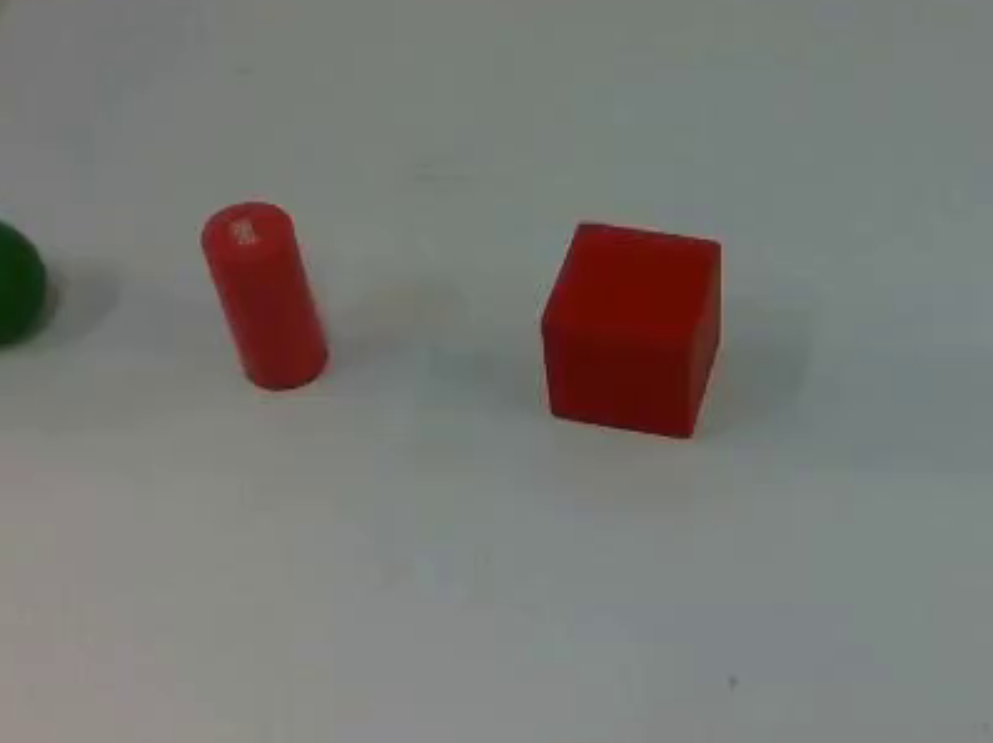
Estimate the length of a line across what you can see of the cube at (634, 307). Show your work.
Real span ≈ 6.5 cm
Endpoints: (614, 427), (647, 233)
Span in the image = √((647 - 614)² + (427 - 233)²) = 197 px
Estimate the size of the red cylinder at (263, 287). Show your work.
Real span ≈ 6.5 cm
Endpoints: (236, 205), (296, 385)
Span in the image = √((296 - 236)² + (385 - 205)²) = 190 px
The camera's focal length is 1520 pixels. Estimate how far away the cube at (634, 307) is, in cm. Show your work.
Depth = focal length · real span / span in the image = 1520 · 6.5 / 197 = 50.2 cm
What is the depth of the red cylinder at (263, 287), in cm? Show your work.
Depth = focal length · real span / span in the image = 1520 · 6.5 / 190 = 52.0 cm
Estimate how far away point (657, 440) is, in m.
0.506
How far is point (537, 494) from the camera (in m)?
0.492
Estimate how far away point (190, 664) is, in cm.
45.3
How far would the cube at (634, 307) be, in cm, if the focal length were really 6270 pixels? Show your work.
Depth = focal length · real span / span in the image = 6270 · 6.5 / 197 = 206.9 cm
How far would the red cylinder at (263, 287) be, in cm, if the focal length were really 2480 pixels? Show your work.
Depth = focal length · real span / span in the image = 2480 · 6.5 / 190 = 84.8 cm
